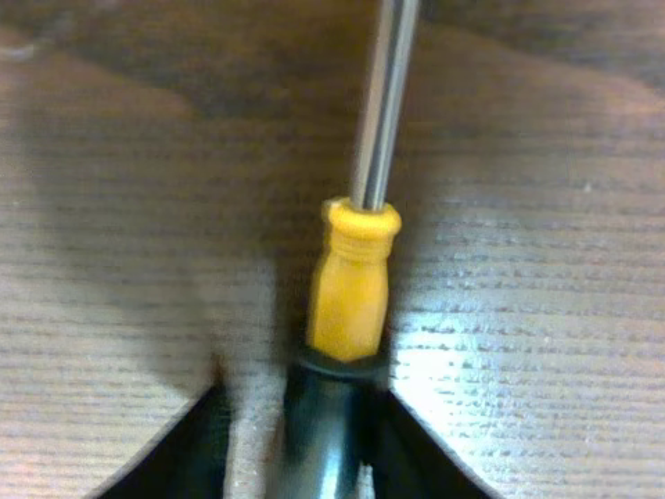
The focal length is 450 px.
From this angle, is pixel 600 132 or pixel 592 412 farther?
pixel 592 412

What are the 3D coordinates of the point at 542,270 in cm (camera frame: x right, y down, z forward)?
(3.8, 0.4, 8.4)

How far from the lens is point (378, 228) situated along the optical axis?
0.069 m

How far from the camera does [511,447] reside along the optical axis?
0.106 m

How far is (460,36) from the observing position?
64 millimetres

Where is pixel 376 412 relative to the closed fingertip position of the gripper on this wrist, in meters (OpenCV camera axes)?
(0.015, -0.004, -0.013)

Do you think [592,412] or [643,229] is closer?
[643,229]

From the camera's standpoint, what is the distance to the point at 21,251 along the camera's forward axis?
77 millimetres

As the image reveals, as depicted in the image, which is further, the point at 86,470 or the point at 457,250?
the point at 86,470

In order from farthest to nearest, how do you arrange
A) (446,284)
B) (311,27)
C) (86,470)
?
(86,470) > (446,284) > (311,27)

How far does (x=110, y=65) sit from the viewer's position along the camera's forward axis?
6.3 cm

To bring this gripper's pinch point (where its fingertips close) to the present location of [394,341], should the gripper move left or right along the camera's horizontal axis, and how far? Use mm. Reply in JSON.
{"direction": "right", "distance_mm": 19}

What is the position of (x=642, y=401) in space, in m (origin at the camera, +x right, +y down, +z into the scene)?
(0.066, 0.033, 0.101)

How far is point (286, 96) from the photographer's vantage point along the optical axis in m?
0.067

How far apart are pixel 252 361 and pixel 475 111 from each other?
62 millimetres

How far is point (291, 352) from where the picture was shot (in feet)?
0.295

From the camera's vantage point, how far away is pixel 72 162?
2.75 inches

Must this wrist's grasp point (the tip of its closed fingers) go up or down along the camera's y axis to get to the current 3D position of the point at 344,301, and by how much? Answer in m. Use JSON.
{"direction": "up", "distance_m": 0.025}

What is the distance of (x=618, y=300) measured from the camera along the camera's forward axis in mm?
88

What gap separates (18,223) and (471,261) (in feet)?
0.262

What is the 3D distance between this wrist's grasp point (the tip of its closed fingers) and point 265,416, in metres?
0.009

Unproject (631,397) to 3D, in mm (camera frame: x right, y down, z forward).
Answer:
(64, 32, 100)

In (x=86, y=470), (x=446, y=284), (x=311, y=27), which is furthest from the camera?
(x=86, y=470)

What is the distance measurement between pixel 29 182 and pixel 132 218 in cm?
1.7

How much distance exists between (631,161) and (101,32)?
83mm

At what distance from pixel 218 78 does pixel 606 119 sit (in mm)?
59

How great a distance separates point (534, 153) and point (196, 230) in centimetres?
5.7
